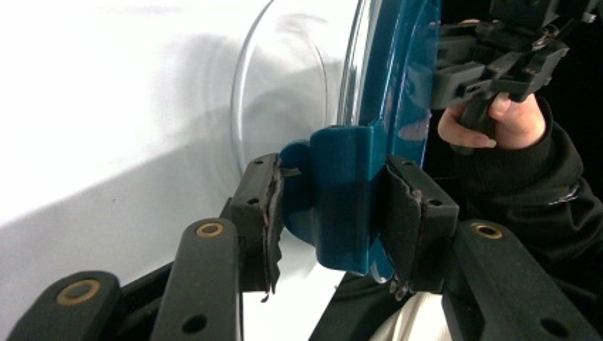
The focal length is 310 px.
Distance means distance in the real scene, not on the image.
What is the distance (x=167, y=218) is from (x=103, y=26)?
0.292 ft

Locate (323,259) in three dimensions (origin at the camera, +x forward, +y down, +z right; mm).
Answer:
(104, 30, 7)

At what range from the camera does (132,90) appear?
0.448 ft

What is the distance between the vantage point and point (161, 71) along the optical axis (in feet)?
0.493

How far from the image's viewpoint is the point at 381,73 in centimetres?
9.5

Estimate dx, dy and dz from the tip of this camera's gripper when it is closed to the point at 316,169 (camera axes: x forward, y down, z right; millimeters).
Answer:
(-17, -8, -5)

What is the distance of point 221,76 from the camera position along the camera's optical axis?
0.589 feet

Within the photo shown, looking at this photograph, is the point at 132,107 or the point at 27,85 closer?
the point at 27,85

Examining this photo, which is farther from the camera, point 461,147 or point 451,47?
point 461,147

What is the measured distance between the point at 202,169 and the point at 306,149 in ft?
0.226

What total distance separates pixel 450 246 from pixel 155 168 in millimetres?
117

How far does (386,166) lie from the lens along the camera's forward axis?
0.098m

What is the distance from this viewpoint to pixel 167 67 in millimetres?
154

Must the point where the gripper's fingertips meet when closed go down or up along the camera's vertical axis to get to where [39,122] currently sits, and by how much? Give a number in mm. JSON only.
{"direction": "up", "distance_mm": 24}

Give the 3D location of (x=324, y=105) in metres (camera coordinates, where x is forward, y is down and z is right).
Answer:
(0.225, -0.047, 0.017)

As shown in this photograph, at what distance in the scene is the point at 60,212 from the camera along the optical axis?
10.4 centimetres

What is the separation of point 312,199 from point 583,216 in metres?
0.369

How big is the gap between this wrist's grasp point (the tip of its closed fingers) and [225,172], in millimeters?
69

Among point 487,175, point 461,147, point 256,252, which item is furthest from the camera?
point 487,175

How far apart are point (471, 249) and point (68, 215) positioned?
122 mm

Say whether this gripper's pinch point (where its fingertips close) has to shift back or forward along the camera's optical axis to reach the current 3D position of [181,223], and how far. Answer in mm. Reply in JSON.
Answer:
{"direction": "forward", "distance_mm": 21}

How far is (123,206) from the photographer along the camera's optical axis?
119 mm

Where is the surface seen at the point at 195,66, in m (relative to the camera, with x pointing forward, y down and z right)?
(0.167, -0.057, -0.058)

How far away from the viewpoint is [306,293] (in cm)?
17.7

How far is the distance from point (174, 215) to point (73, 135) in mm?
48

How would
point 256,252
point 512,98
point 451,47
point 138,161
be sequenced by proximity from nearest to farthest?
point 256,252 < point 138,161 < point 512,98 < point 451,47

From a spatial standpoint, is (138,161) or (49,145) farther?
(138,161)
